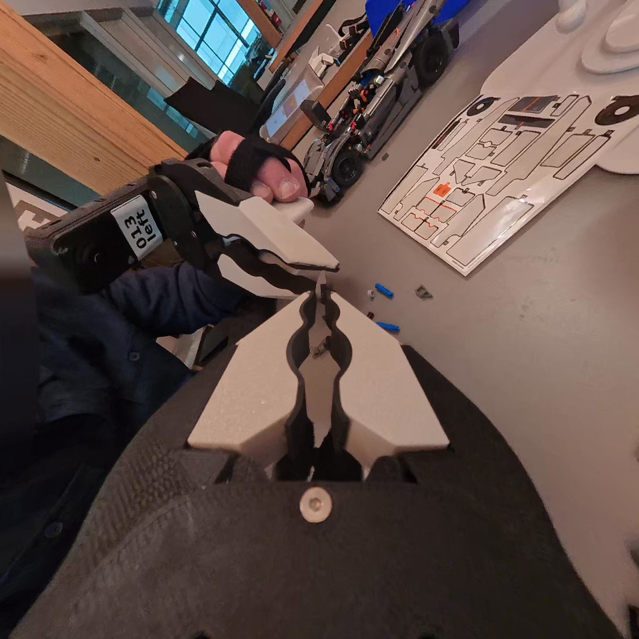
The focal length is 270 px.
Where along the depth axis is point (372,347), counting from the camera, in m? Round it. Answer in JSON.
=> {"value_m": 0.09}
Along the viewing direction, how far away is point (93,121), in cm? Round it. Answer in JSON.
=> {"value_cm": 59}
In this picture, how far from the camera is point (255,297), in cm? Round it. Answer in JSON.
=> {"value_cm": 42}
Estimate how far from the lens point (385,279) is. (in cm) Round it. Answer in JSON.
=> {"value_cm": 26}
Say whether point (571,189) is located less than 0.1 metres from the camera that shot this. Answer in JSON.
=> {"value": false}
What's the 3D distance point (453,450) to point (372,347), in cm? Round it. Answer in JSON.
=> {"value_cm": 4}
